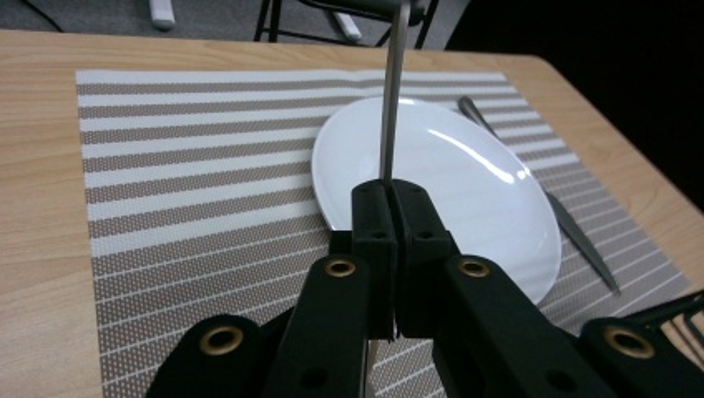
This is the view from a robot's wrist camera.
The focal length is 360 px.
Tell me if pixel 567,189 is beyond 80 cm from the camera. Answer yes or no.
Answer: no
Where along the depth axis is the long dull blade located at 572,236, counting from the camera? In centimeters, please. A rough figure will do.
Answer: 31
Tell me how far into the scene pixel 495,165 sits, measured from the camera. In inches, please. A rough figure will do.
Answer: 13
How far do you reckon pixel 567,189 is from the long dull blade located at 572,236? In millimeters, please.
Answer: 66
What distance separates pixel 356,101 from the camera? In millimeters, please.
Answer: 300
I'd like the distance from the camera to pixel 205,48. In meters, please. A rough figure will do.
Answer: 0.31
